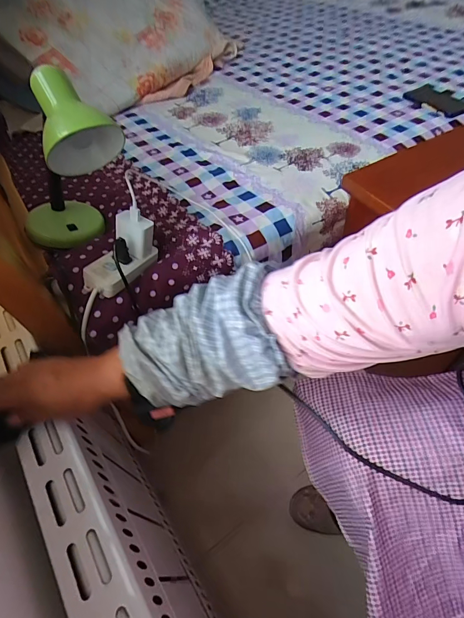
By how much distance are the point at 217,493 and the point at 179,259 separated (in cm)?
112.3

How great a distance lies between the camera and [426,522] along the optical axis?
0.38m

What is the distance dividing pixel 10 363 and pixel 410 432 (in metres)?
0.50

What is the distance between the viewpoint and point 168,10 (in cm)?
102.2

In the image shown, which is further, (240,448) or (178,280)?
(240,448)

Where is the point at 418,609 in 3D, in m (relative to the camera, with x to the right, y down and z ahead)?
(0.197, 0.317, 0.369)

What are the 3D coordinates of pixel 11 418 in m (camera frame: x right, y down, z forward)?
(-0.244, 0.122, 0.388)

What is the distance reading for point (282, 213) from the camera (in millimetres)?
647

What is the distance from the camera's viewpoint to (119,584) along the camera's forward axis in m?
0.31

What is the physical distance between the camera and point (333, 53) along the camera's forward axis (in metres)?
1.20

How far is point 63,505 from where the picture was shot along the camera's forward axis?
35.4cm

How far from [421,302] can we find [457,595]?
37.0 cm

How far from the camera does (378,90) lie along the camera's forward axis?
38.36 inches

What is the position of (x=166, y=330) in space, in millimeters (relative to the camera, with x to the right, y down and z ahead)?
(-65, 21, 348)

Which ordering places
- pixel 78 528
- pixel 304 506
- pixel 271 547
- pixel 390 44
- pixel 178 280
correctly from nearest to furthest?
1. pixel 78 528
2. pixel 178 280
3. pixel 304 506
4. pixel 390 44
5. pixel 271 547

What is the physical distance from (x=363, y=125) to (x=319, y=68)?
399 millimetres

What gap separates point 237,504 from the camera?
1.37 m

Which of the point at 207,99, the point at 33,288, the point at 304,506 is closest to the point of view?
the point at 33,288

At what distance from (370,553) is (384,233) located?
341 mm

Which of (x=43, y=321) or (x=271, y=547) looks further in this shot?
(x=271, y=547)

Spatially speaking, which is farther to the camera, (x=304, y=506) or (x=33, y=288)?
(x=304, y=506)

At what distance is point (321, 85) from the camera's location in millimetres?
1013

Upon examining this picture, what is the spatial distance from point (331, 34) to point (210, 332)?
57.16 inches
